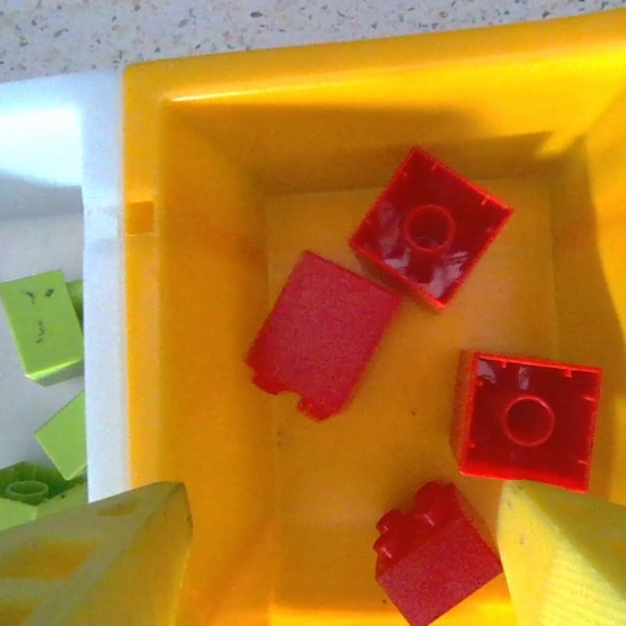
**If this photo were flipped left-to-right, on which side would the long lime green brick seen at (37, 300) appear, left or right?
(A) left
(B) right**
B

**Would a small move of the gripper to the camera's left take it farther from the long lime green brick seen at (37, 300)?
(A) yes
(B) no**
B

